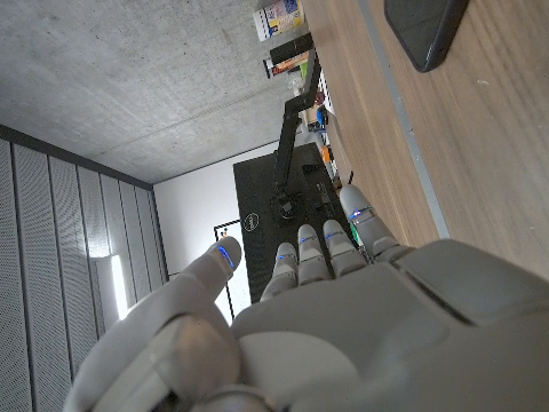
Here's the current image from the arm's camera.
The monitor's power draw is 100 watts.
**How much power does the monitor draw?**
The monitor draws 100 watts.

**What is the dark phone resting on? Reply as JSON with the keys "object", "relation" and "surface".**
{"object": "phone", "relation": "on", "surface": "wooden desk"}

**Give the range difference of pixel column 236, row 155 relative to pixel column 221, row 34. (in meters) No need to be exact. Reply in plain English.**
The camera's distance to pixel column 236, row 155 is greater than its distance to pixel column 221, row 34 by 1.2 m.

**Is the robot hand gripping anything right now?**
No, the robot hand doesn't appear to be holding anything.

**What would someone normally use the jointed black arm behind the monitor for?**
It is normally used to hold up a monitor and adjust its position.

